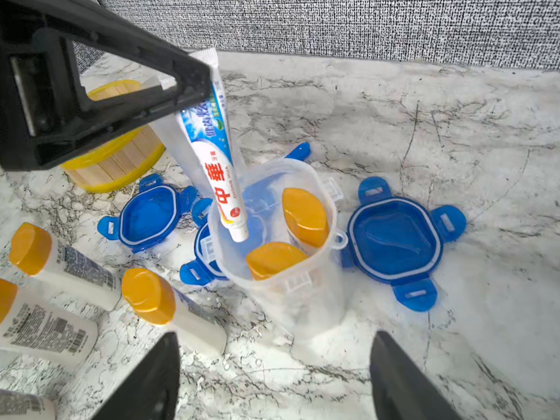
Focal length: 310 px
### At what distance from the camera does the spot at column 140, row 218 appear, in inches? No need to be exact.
Around 16 in.

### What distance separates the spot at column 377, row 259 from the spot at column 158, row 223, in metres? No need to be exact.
Around 0.27 m.

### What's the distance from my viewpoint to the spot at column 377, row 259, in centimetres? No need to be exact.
Around 31 cm.

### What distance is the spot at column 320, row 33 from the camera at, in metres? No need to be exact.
Around 0.48 m.

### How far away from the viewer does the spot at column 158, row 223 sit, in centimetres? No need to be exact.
Around 40 cm.

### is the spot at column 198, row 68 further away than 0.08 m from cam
Yes.

